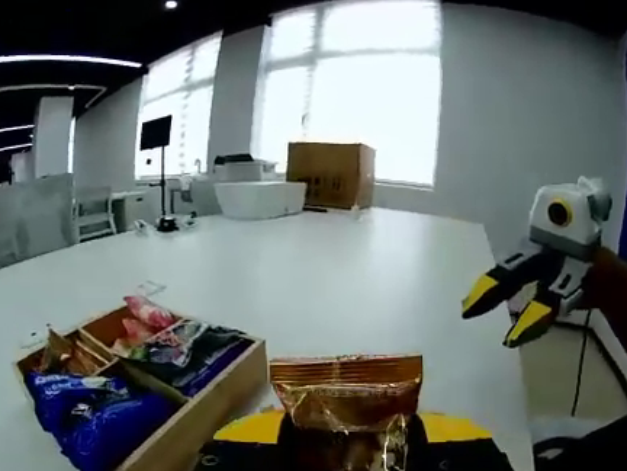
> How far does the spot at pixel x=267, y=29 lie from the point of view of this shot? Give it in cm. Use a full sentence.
Relative to the camera, the spot at pixel x=267, y=29 sits at a depth of 261.8 centimeters.
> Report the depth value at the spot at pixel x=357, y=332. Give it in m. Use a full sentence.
The spot at pixel x=357, y=332 is at a depth of 0.379 meters.
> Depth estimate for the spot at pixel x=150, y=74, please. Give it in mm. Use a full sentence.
The spot at pixel x=150, y=74 appears at a camera distance of 3609 millimeters.
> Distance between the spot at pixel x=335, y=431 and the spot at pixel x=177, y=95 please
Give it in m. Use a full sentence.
A string stretched from the spot at pixel x=335, y=431 to the spot at pixel x=177, y=95 would measure 4.177 meters.
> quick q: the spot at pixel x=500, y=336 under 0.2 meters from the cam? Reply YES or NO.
NO.
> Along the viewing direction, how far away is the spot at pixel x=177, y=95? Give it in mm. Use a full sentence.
From where the picture was taken, the spot at pixel x=177, y=95 is about 3361 millimeters away.
